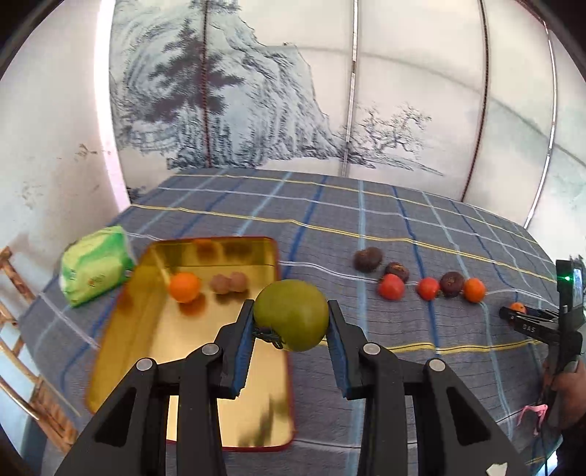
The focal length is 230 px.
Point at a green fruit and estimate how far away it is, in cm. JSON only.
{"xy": [289, 306], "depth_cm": 9.8}
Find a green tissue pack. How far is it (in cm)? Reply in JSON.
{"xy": [98, 261], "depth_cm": 22.9}
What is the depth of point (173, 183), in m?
0.587
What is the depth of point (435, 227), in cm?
43.5
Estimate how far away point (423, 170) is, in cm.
67.4
